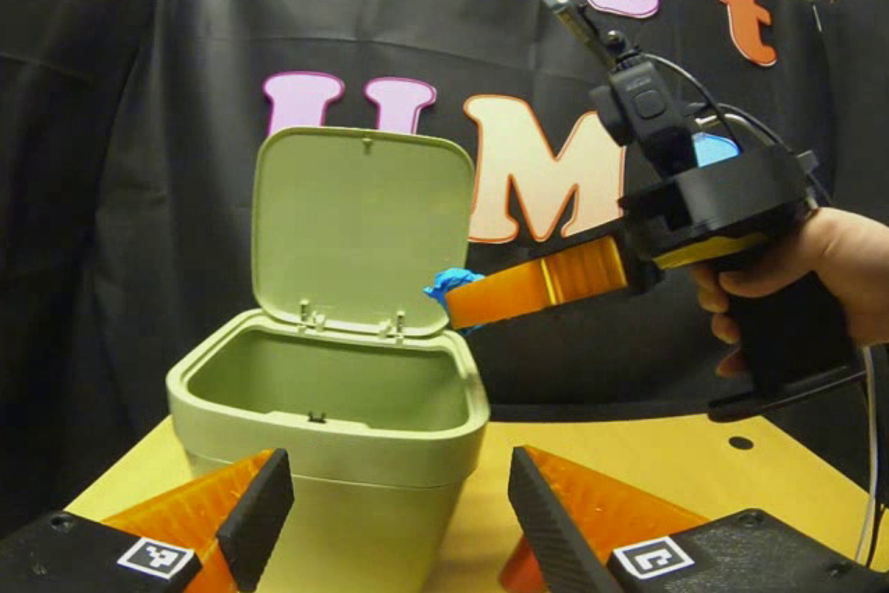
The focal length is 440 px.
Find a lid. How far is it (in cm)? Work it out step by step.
Pixel: (359, 190)
Opposite edges: (252, 220), (467, 241)
Apparent size = sqrt((467 - 252)**2 + (241 - 220)**2) = 216 px
True size ~ 18.8 cm
Distance from the camera = focal length * true size / apparent size = 440 * 18.8 / 216 = 38.3 cm
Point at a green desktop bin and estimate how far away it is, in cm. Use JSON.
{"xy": [334, 377], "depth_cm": 41.1}
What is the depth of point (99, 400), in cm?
75.2
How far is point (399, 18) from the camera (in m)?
0.72
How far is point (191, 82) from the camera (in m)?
0.72
